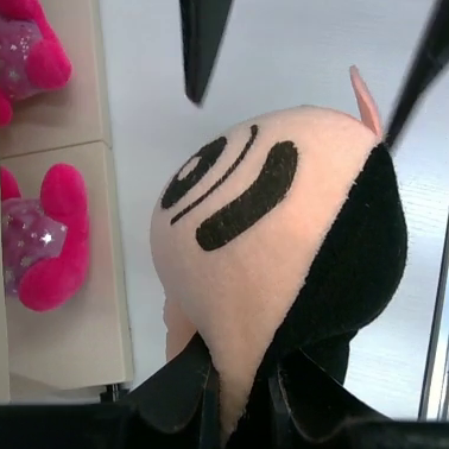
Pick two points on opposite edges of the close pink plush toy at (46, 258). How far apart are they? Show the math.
True size ≈ 10.3 cm
Edges: (43, 179), (49, 309)
Size in pixels = √((49 - 43)² + (309 - 179)²) = 130 px
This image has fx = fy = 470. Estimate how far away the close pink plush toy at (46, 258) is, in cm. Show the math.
Distance from the camera = focal length × true size / size in pixels = 470 × 10.3 / 130 = 37.2 cm
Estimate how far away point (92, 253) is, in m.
0.43
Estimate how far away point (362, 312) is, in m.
0.11
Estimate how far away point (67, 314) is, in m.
0.42
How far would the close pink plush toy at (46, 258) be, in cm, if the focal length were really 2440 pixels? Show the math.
Distance from the camera = focal length × true size / size in pixels = 2440 × 10.3 / 130 = 193.3 cm
